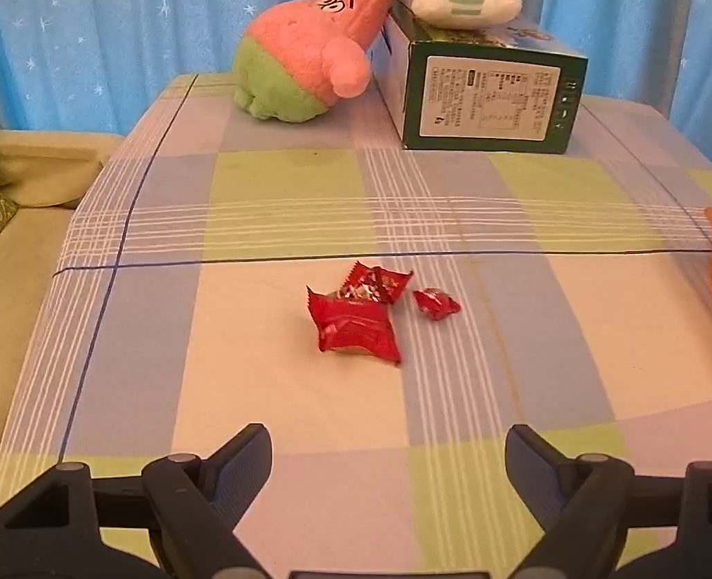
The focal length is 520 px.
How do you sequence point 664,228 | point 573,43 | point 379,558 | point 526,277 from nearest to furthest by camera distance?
point 379,558 < point 526,277 < point 664,228 < point 573,43

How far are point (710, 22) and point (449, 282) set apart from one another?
30.80 inches

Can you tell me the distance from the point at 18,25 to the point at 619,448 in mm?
1377

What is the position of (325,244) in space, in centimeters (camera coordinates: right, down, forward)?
(-2.6, -3.8, 43.8)

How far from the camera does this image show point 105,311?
1.229ft

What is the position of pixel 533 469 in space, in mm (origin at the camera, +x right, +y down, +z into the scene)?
(41, 42, 111)

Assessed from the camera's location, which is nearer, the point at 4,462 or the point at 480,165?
the point at 4,462

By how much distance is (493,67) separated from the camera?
50.2 centimetres

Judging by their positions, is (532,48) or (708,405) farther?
(532,48)

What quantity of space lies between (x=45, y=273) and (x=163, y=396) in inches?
30.36

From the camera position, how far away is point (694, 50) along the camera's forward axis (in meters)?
0.718

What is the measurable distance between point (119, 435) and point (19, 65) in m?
1.174

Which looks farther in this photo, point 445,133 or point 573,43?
point 573,43

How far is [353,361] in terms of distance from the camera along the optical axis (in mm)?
353

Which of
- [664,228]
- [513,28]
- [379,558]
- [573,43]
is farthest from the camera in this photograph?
[573,43]

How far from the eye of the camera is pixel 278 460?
296mm

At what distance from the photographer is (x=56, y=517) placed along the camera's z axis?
0.077 meters

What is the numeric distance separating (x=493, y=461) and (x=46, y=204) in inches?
45.70

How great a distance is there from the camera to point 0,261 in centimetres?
91.8

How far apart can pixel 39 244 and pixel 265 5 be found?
0.674 m

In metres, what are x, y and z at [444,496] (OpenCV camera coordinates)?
(0.051, 0.122, 0.283)

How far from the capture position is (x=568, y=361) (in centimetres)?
35.8

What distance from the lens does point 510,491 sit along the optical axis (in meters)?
0.285
